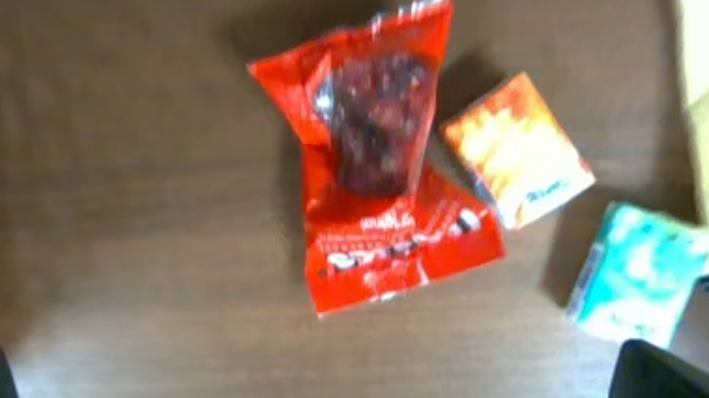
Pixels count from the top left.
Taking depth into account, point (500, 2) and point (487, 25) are 1.5 cm apart.
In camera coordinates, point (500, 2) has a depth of 35.6 cm.
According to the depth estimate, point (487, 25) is 35.8 cm from the camera.
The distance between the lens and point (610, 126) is 37.0 cm.
